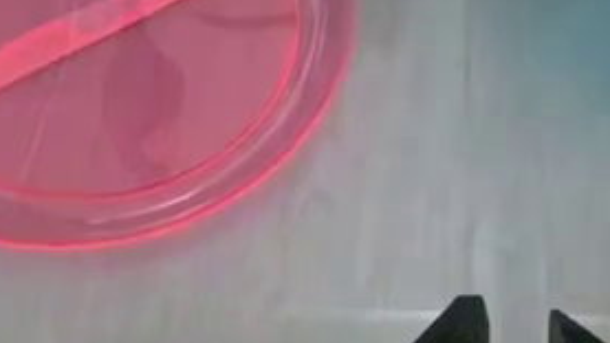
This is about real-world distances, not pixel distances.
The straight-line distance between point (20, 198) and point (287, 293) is 0.078m.
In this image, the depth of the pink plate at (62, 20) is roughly 0.237m.
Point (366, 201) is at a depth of 0.216m.
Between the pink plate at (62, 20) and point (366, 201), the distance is 0.108m.
